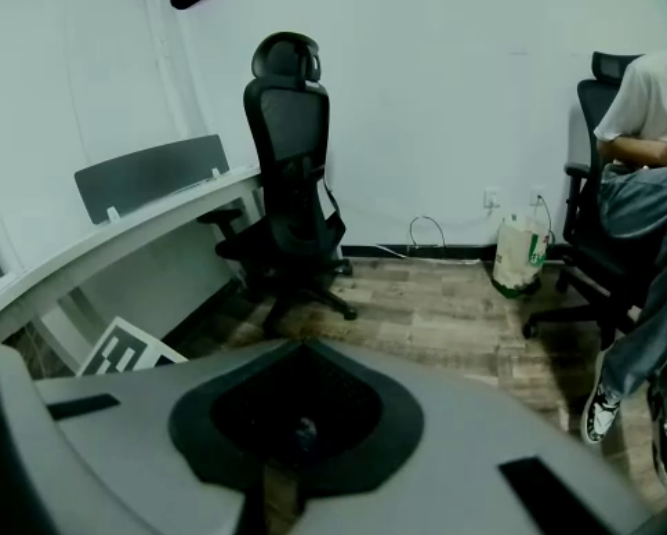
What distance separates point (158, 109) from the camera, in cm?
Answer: About 71.0 centimetres
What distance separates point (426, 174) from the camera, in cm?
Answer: About 99.8 centimetres
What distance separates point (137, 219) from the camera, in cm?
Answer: About 31.4 centimetres
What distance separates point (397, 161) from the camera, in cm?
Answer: About 100.4 centimetres
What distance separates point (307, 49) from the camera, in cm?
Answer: About 46.8 centimetres
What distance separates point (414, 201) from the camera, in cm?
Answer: About 110.1 centimetres
